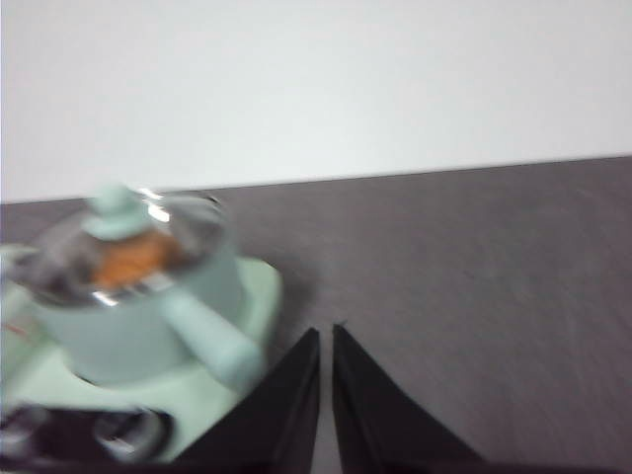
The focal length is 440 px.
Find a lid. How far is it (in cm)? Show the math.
Pixel: (128, 246)
Opposite edges: (45, 301), (192, 195)
Apparent size = √((192 − 45)² + (301 − 195)²) = 181 px
Real size ≈ 14.6 cm
Depth = focal length × real size ÷ apparent size = 440 × 14.6 ÷ 181 = 35.5 cm
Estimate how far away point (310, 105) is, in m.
0.705
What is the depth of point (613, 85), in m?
0.624
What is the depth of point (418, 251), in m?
0.534
